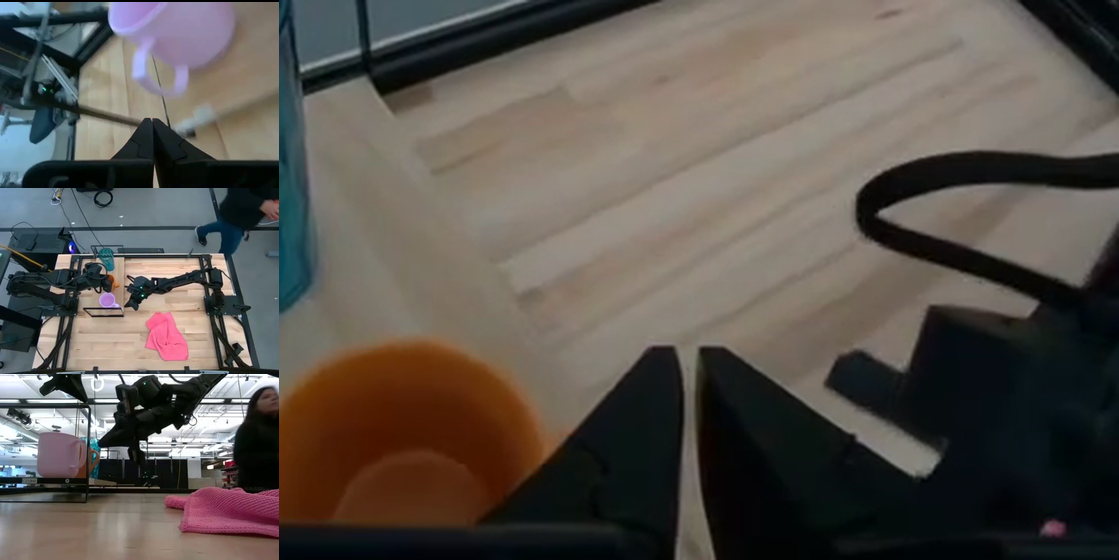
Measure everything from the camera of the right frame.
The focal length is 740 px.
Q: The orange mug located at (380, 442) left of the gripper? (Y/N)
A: Y
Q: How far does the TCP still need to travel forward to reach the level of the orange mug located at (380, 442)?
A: 15.4cm
